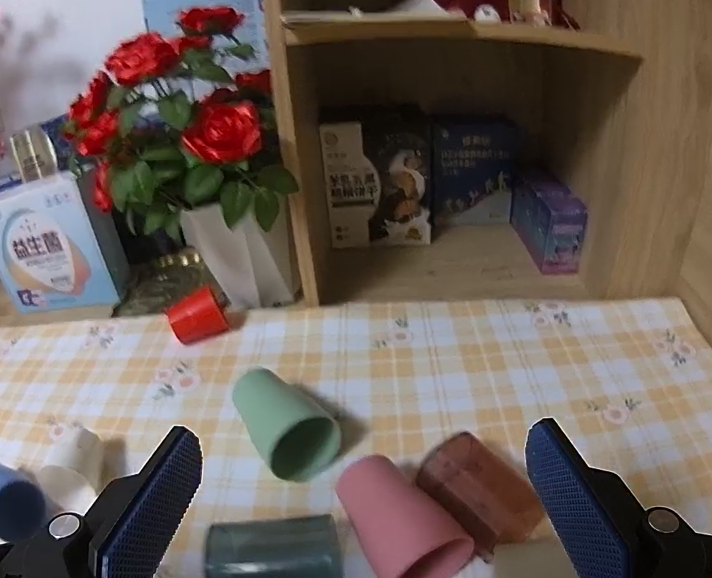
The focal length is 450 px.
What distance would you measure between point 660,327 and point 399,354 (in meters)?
0.358

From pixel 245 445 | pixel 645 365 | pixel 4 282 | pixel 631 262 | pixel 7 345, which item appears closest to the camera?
pixel 245 445

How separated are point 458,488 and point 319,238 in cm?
39.6

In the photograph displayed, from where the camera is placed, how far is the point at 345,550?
309 millimetres

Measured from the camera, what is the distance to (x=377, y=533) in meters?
0.269

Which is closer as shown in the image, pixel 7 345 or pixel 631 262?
pixel 631 262

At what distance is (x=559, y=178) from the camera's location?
2.281 ft

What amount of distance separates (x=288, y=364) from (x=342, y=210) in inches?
12.35

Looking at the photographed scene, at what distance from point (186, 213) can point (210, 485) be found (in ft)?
1.039

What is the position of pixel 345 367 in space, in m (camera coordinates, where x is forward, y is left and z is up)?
(0.492, 0.012, -0.087)

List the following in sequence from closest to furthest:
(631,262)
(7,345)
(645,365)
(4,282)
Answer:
1. (645,365)
2. (631,262)
3. (7,345)
4. (4,282)

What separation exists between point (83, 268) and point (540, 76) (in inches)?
34.06

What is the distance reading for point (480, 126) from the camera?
2.334 feet

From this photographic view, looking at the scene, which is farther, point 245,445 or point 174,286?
point 174,286

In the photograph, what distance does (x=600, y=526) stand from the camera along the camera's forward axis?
0.222ft

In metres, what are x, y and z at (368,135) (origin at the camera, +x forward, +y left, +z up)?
(0.659, -0.019, 0.235)

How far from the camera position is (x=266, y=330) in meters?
0.556

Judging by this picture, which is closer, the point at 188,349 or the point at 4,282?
the point at 188,349

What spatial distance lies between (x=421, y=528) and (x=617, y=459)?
226mm

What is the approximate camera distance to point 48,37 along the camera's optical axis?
26.48 inches

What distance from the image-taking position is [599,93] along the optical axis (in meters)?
0.509

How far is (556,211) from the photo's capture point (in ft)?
1.973

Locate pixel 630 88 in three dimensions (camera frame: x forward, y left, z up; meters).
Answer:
(0.430, -0.330, 0.248)
